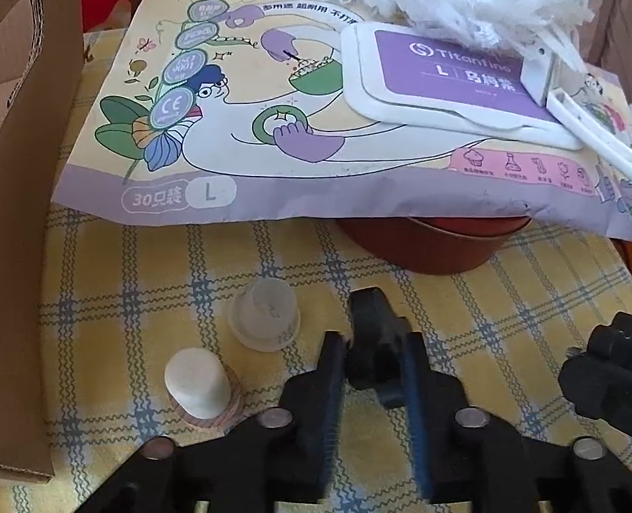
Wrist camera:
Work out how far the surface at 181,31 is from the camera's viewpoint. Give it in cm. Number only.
15.4
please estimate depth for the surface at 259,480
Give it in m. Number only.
0.064
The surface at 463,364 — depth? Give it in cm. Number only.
15.2
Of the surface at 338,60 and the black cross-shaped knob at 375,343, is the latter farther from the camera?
no
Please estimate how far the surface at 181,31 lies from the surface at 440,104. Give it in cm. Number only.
12.5
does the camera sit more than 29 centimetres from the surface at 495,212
no
